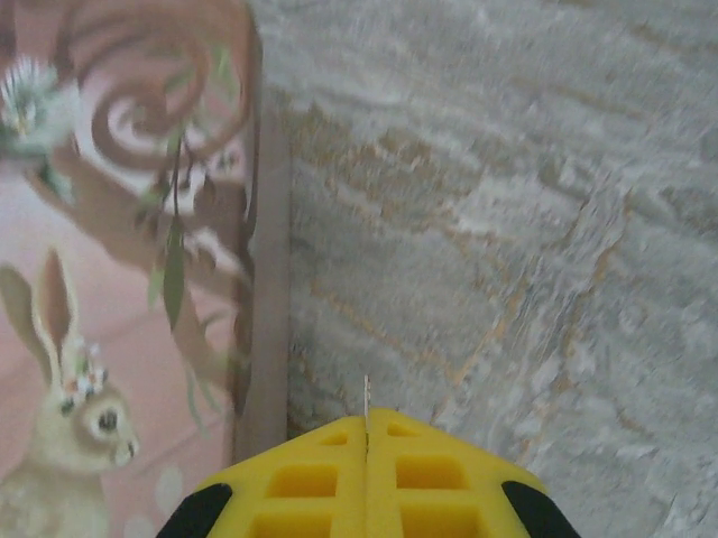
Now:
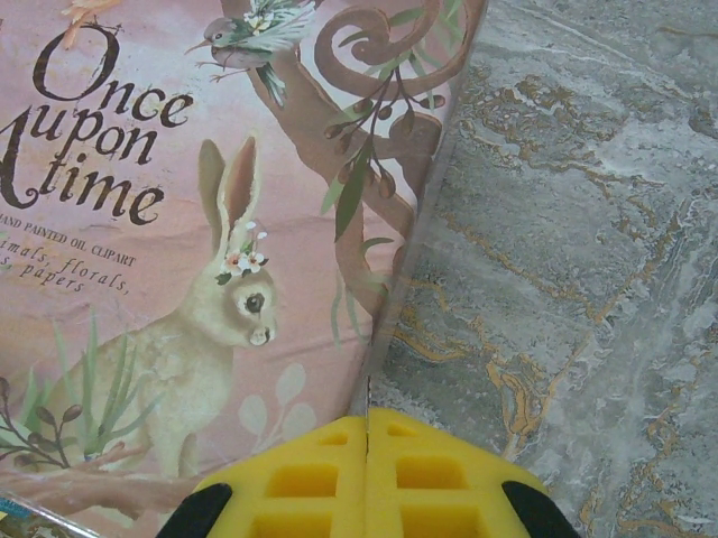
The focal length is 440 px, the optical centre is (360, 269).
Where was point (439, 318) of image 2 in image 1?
[305, 391]
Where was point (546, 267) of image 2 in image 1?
[408, 331]
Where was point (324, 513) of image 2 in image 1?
on the gripper
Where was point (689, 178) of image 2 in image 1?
[537, 233]
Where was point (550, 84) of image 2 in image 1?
[410, 138]
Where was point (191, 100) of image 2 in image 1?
out of view
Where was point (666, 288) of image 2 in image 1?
[518, 345]
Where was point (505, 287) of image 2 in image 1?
[369, 354]
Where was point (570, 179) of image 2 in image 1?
[430, 239]
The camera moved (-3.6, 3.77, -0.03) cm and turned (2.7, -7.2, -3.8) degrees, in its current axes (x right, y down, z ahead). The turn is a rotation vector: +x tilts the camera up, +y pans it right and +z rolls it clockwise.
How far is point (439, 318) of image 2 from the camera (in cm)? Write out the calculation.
In image 1: (305, 391)
Lens distortion: small
Corrected for the turn = (305, 391) rotated by (-2.7, 7.2, 3.8) degrees = (351, 410)
Disparity in y = 410 - 318 = 92 px
Pixels from centre = 410 - 269 = 141 px
Depth = (focal length * move down - pixels from centre * move ahead) / disparity = (440 * 3.77 - 141 * (-0.03)) / 92 = (1658.8 - (-4.23)) / 92 = 1663.03 / 92 = 18.1 cm
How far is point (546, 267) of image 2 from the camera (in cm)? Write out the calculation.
In image 1: (408, 331)
Lens distortion: small
Corrected for the turn = (408, 331) rotated by (-2.7, 7.2, 3.8) degrees = (461, 359)
Disparity in y = 359 - 267 = 92 px
Pixels from centre = 359 - 269 = 90 px
Depth = (focal length * move down - pixels from centre * move ahead) / disparity = (440 * 3.77 - 90 * (-0.03)) / 92 = (1658.8 - (-2.7)) / 92 = 1661.5 / 92 = 18.1 cm
